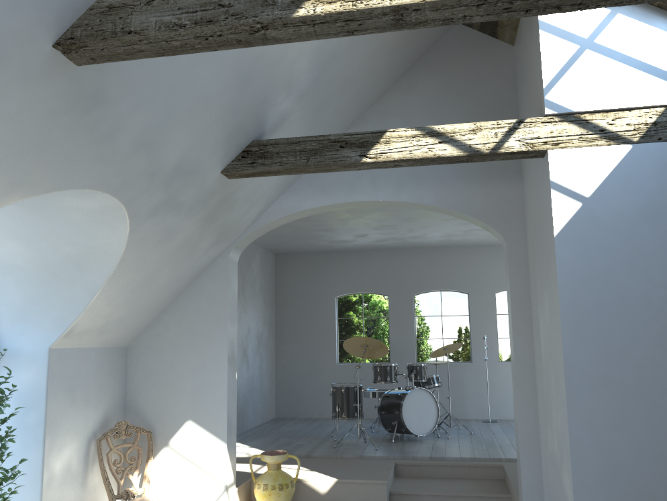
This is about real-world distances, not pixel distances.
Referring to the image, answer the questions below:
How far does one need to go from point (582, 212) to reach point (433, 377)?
511 cm

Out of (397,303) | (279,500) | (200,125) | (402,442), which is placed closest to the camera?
(200,125)

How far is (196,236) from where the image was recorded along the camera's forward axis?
16.4 ft

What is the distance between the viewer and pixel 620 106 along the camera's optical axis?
4.00 meters

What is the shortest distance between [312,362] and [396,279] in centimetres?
211

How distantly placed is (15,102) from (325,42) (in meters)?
2.20

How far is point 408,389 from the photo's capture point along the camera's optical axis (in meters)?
8.05

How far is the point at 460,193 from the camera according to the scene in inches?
212

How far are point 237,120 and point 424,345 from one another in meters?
7.15

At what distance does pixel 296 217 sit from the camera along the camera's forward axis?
5816 mm

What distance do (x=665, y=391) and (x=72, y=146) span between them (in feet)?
12.3

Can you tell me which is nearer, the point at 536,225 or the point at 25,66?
the point at 25,66

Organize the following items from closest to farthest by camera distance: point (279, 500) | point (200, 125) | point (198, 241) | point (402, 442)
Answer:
point (200, 125), point (198, 241), point (279, 500), point (402, 442)

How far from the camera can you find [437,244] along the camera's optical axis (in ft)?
33.6

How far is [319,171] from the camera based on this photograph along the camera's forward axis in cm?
449

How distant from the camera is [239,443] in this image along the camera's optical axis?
790cm

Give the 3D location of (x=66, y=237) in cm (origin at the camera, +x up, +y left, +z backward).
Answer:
(9, 192, -426)

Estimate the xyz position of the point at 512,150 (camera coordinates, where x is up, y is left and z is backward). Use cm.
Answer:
(69, -123, -410)

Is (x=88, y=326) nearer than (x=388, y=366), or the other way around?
(x=88, y=326)

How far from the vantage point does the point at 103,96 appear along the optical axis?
9.85 feet

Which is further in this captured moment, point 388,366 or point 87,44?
point 388,366

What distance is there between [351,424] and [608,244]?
6.49 meters

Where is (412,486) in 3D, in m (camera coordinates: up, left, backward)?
(-2.47, -0.83, -6.22)
